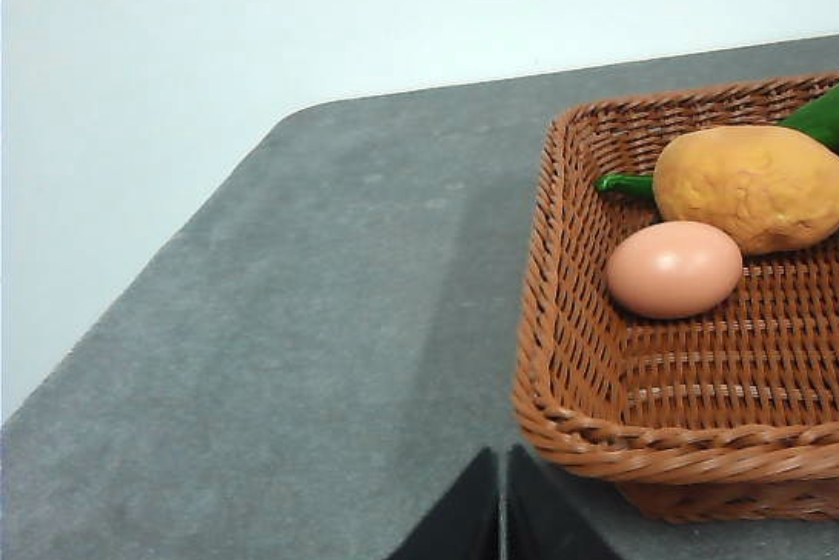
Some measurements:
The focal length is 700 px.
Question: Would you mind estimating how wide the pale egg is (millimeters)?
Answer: roughly 58 mm

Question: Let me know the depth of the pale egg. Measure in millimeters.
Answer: roughly 298 mm

